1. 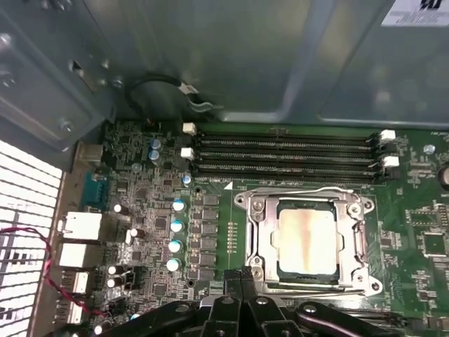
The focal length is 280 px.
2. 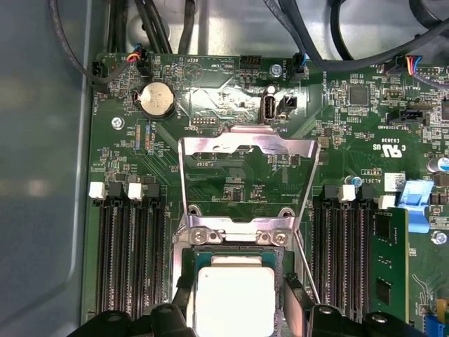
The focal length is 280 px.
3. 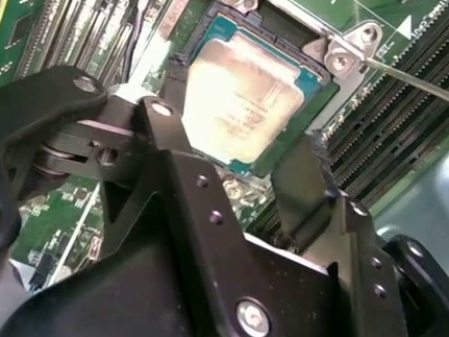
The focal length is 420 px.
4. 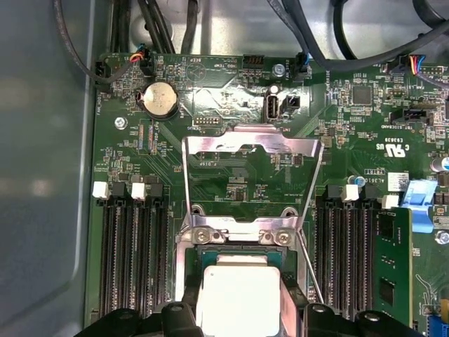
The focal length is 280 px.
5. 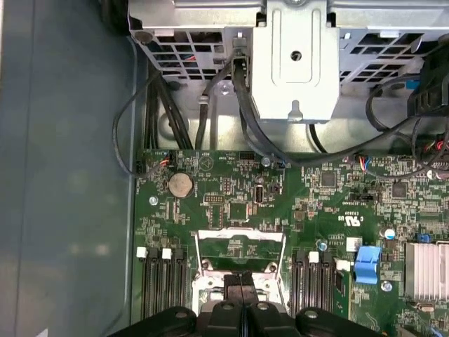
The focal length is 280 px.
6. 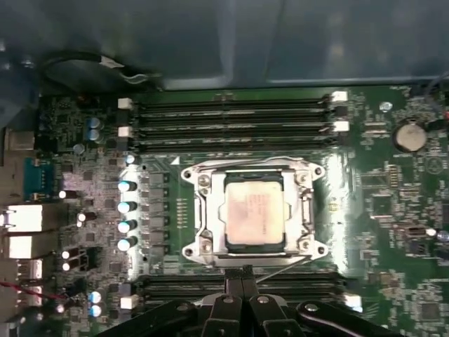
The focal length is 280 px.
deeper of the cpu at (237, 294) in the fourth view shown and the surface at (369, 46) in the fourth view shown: the surface at (369, 46) in the fourth view shown
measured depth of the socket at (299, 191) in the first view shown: 206 mm
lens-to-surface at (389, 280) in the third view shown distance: 92 mm
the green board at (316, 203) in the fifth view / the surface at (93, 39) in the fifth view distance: 199 mm
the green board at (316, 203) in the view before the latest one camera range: 230 mm
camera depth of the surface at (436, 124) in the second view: 170 mm
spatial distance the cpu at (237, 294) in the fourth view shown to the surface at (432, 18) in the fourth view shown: 194 mm
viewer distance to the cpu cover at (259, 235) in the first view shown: 195 mm
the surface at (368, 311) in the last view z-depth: 194 mm
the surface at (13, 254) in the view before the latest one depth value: 112 mm
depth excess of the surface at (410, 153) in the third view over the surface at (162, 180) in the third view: 88 mm
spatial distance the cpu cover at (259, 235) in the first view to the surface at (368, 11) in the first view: 142 mm
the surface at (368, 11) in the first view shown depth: 121 mm
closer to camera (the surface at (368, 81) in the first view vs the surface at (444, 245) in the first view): the surface at (368, 81) in the first view
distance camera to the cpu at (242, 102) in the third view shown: 154 mm
